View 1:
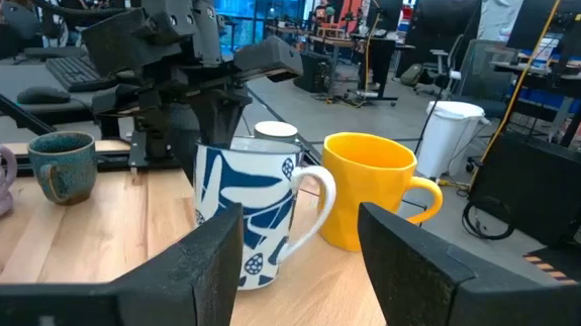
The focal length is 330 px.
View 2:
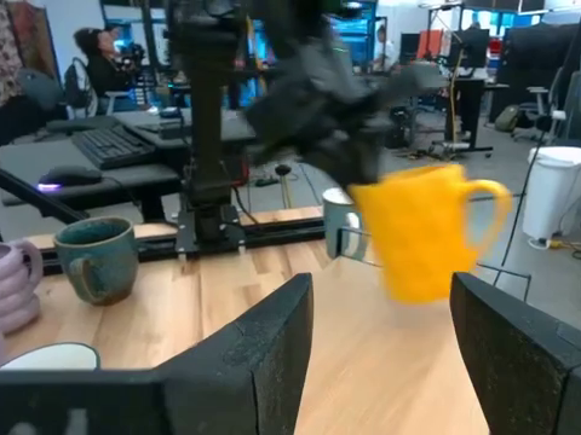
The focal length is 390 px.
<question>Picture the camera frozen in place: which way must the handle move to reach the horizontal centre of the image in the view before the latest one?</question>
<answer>left</answer>
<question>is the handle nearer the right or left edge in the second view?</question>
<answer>left</answer>
